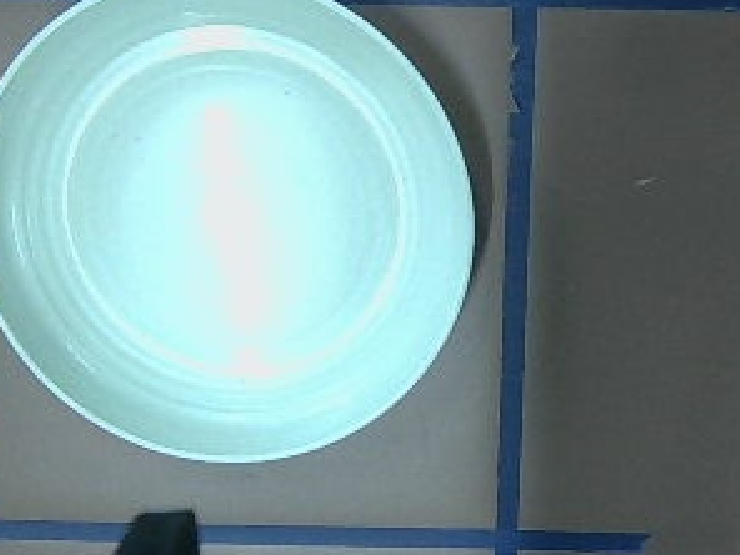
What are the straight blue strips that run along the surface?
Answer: Blue adhesive tape.
Say the depth of the point at column 248, row 468. (Unit: centimeters) Number only.
Answer: 51.7
The point at column 148, row 548 vs the point at column 711, row 408, which is nearer the lens?
Answer: point at column 148, row 548
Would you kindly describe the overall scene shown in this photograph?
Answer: A round, pale aqua plate with a glossy finish rests on a flat, grey-brown surface. Strips of blue tape divide the surface into sections, and part of a dark object is visible at the bottom edge.
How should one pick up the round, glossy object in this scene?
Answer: Grip it firmly by the rim.
Please tell me the depth of the plate at pixel column 221, row 213 as seen from the camera. (Unit: centimeters) Number only.
Answer: 47.8
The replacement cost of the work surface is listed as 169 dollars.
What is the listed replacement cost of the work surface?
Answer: The listed replacement cost is 169 dollars.
